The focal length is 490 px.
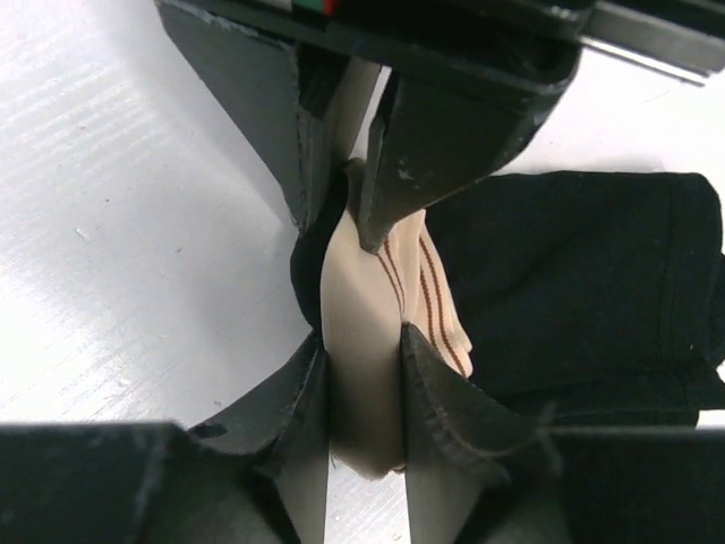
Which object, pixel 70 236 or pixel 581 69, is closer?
pixel 70 236

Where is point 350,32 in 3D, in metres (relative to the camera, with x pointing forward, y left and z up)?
(0.065, 0.002, 0.032)

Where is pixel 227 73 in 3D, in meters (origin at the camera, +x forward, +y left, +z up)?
(0.084, 0.024, 0.035)

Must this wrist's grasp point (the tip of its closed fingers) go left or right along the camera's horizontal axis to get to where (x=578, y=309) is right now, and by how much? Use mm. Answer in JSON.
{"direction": "right", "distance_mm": 80}

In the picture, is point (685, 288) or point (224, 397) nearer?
point (224, 397)

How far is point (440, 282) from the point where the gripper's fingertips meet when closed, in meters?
0.029

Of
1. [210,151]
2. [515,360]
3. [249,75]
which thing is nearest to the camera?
[249,75]

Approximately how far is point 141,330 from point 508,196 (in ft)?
0.420

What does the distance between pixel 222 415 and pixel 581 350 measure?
0.139 meters

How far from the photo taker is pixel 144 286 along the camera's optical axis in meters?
0.137

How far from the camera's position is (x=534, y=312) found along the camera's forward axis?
172 millimetres

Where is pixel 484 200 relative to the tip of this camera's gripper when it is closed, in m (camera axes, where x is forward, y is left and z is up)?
(0.021, -0.043, 0.042)

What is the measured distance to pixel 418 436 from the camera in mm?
92

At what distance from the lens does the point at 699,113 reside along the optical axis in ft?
0.675

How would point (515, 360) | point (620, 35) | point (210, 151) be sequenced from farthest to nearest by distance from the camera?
point (515, 360) → point (210, 151) → point (620, 35)

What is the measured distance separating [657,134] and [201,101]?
0.178 m

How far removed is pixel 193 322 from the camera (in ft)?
0.465

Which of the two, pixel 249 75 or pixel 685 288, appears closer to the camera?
pixel 249 75

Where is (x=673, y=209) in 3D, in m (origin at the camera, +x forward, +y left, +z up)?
(0.189, -0.122, 0.025)

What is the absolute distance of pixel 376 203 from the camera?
10.9 cm

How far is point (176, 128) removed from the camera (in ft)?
0.453

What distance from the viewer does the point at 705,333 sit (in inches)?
7.32

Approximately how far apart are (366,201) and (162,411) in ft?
0.280

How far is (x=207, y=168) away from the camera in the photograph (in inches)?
5.56

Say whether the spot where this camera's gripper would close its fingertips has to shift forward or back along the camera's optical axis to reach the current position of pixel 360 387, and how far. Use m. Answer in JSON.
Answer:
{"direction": "back", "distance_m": 0.023}

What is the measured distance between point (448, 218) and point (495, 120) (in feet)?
0.312

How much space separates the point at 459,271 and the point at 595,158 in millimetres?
75
